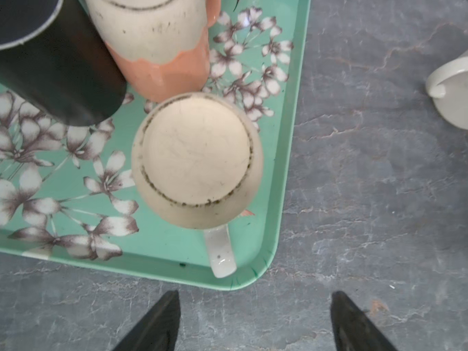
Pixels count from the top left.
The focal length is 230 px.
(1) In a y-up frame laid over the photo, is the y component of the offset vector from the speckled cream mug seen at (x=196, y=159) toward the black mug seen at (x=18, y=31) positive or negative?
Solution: positive
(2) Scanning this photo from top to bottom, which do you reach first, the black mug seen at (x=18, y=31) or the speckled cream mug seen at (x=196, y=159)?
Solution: the black mug
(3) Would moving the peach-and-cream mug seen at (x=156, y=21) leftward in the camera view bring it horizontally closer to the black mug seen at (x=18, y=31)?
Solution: yes
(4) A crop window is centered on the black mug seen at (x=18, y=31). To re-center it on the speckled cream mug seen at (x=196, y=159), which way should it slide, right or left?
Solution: right
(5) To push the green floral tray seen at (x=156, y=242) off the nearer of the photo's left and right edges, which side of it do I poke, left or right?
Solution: right
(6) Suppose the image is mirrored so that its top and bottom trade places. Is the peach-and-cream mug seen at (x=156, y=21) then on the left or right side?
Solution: left
